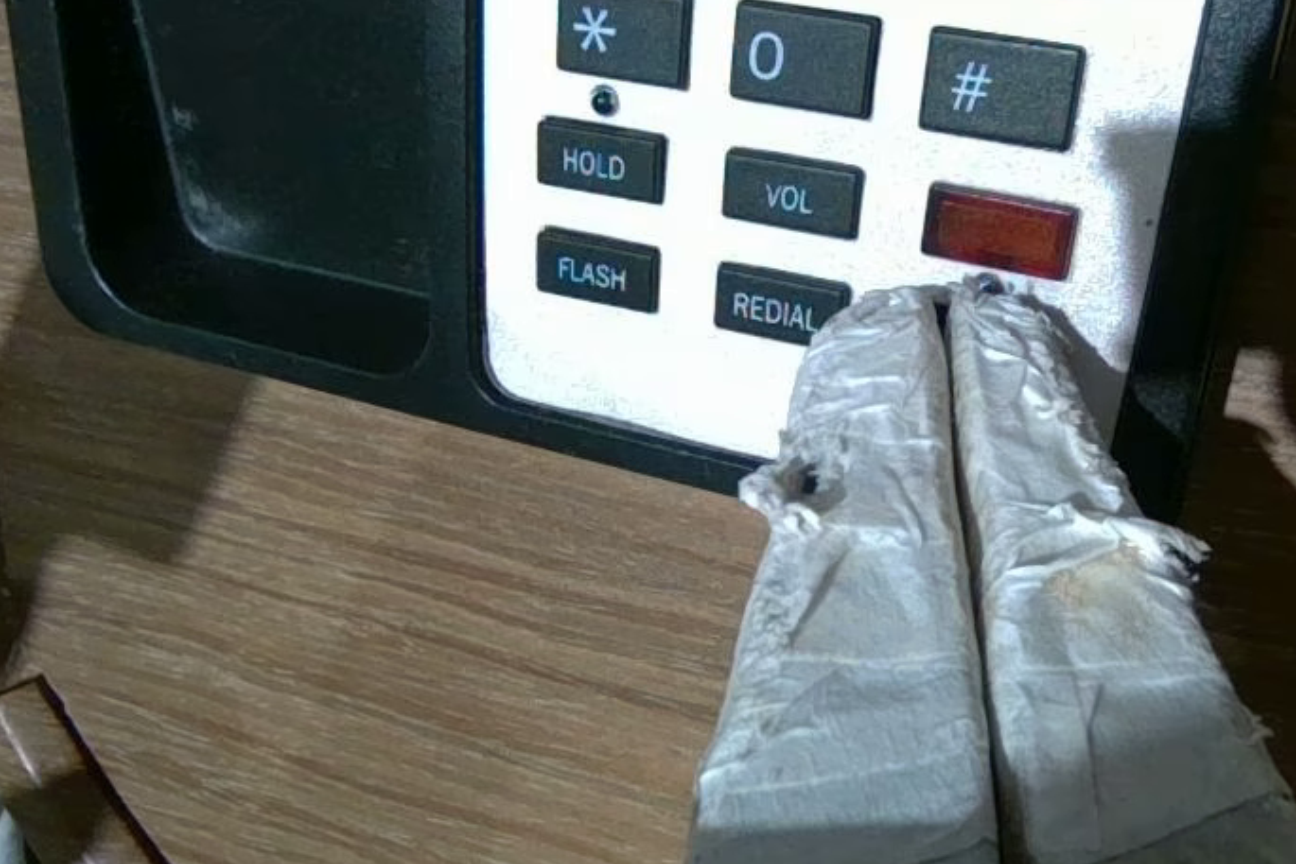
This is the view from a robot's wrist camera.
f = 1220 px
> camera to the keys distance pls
4.6in
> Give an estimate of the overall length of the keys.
0.6in
